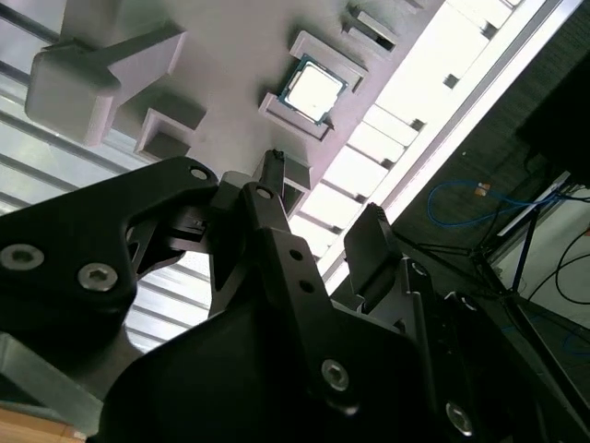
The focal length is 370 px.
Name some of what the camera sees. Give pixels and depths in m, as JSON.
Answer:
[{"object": "fixture", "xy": [231, 55], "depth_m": 0.260}, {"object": "cpu", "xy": [313, 89], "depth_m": 0.260}]

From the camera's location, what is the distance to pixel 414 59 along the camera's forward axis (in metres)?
0.268

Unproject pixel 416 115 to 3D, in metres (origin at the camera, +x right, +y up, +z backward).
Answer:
(0.098, 0.083, -0.291)

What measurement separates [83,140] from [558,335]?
6.749 ft

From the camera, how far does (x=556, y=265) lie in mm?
1307

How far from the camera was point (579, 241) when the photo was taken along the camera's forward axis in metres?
1.244

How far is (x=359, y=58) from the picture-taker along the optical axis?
260 millimetres

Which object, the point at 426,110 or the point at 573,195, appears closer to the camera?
the point at 426,110

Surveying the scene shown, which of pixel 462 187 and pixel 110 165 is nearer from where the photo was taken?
pixel 110 165

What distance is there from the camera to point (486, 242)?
1305 mm

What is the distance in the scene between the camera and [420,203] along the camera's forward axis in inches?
52.12

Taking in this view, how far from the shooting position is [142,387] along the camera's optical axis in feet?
0.181

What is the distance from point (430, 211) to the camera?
1343 mm

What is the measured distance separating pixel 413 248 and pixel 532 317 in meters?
0.640

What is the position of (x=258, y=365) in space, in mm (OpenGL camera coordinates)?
(-7, -27, -67)

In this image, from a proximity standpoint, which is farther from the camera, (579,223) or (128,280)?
(579,223)

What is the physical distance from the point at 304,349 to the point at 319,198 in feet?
0.891

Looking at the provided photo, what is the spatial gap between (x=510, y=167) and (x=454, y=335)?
1368 mm
